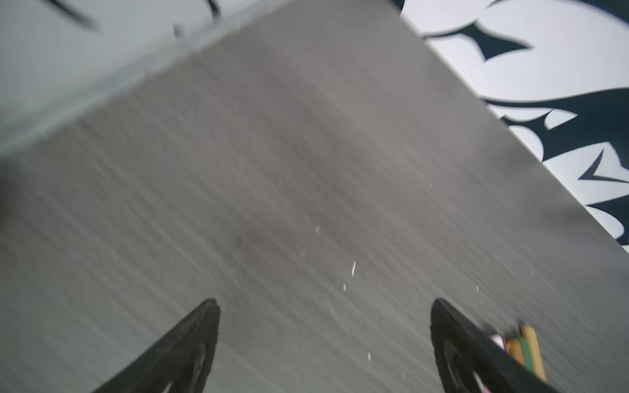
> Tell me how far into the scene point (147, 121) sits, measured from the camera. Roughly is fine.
7 in
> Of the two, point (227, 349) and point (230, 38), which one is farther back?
point (230, 38)
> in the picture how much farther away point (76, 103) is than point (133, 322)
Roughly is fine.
1 in
